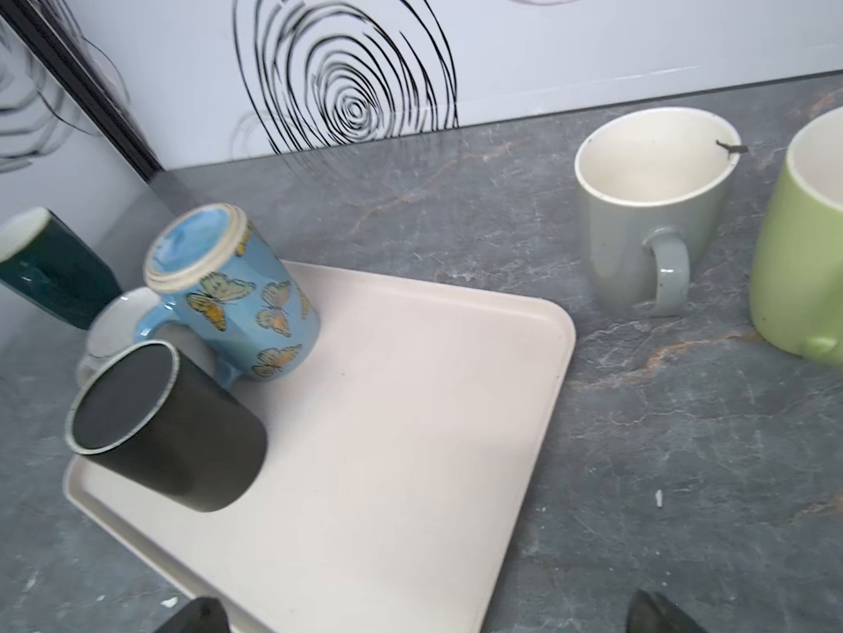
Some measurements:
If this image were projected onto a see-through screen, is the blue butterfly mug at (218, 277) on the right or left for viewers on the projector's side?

Left

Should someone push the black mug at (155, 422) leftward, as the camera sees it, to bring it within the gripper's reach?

No

